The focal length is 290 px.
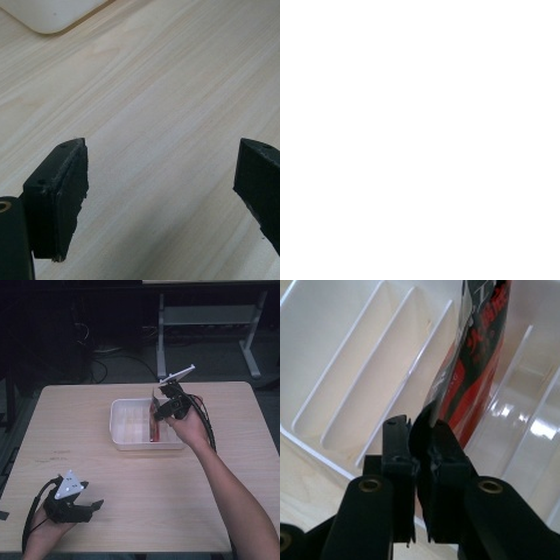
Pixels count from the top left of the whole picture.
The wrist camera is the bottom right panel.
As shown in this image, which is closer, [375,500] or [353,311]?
[375,500]

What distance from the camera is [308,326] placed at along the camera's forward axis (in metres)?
0.197

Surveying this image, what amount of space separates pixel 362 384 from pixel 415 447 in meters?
0.110

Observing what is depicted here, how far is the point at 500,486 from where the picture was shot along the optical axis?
73 millimetres

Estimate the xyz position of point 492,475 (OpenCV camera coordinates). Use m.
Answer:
(0.051, 0.039, 0.214)

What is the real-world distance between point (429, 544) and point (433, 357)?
13.4 cm

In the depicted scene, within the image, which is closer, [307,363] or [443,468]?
[443,468]

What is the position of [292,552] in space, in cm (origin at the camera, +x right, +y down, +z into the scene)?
(-2.3, 2.4, 5.0)

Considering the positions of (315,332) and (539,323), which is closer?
(539,323)

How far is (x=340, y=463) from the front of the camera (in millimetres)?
195

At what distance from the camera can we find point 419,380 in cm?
20.4

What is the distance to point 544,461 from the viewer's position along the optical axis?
21.2 cm

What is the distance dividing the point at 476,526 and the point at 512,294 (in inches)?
5.72

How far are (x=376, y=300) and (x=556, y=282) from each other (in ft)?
0.369

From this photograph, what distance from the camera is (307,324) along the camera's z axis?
195 mm

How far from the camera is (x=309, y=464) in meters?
0.244

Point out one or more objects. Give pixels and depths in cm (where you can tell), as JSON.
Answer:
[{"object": "packet", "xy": [477, 357]}, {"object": "tray", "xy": [280, 343], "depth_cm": 18.5}]

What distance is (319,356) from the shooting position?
0.700 feet
